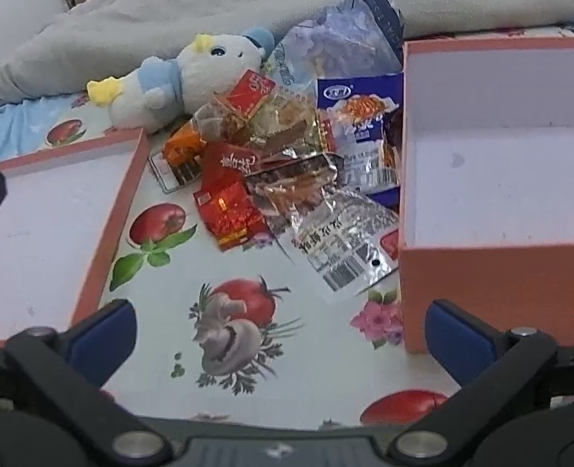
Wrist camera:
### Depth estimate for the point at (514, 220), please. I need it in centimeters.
42.9

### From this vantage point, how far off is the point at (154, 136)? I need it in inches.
26.6

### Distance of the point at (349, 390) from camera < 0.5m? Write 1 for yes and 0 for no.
1

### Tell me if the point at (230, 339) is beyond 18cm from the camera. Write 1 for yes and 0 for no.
1

